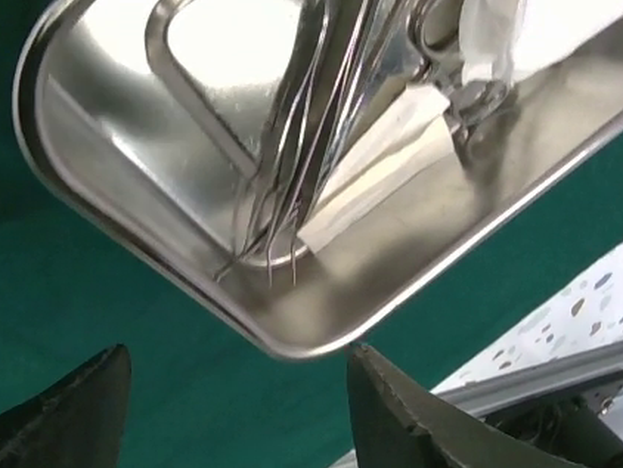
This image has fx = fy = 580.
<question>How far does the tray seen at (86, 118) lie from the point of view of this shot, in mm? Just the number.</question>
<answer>161</answer>
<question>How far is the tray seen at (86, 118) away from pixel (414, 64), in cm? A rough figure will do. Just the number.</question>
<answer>12</answer>
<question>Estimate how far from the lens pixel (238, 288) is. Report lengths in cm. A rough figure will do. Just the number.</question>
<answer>23</answer>
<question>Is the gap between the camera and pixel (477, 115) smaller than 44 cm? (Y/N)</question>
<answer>Y</answer>
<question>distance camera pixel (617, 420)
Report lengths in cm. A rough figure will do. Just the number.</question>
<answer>71</answer>
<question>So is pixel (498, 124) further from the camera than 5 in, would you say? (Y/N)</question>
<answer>Y</answer>
